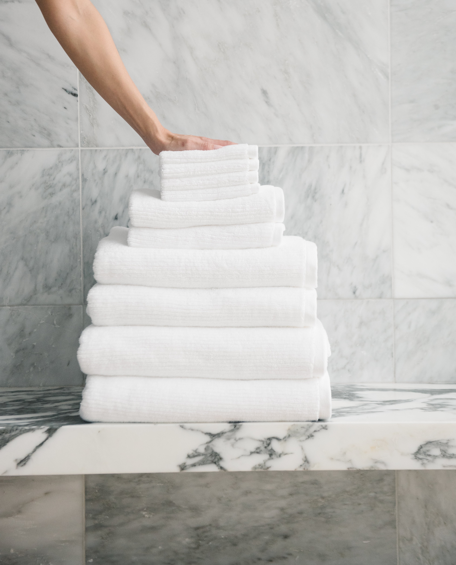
**Question:** Find the true width of the stack of folded white towels at (204, 303). Give it in inches.
**Answer:** 18 in.

**Question:** Need the ribbed terry towel at (205, 400)'s length. Give it in inches.
**Answer:** 16 in.

